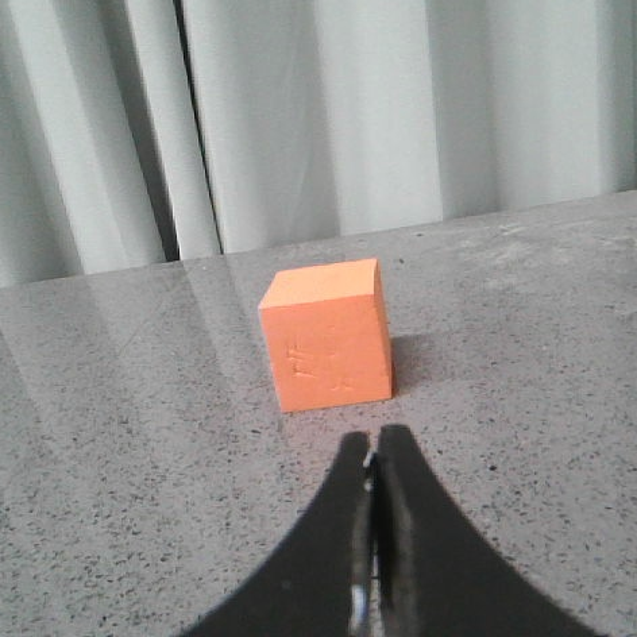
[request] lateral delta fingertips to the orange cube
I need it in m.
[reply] My estimate is 0.031 m left.
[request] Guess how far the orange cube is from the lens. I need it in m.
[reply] 0.333 m or so.
